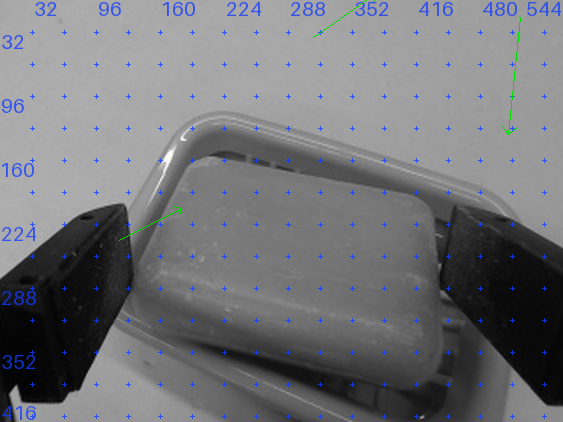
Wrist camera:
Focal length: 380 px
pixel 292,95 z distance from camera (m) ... 0.18
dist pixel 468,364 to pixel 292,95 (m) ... 0.13
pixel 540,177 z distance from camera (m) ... 0.16
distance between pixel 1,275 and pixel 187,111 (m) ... 0.11
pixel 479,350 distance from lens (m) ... 0.11
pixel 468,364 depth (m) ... 0.11
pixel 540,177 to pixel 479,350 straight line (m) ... 0.09
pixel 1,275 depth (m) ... 0.15
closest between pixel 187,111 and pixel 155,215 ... pixel 155,215
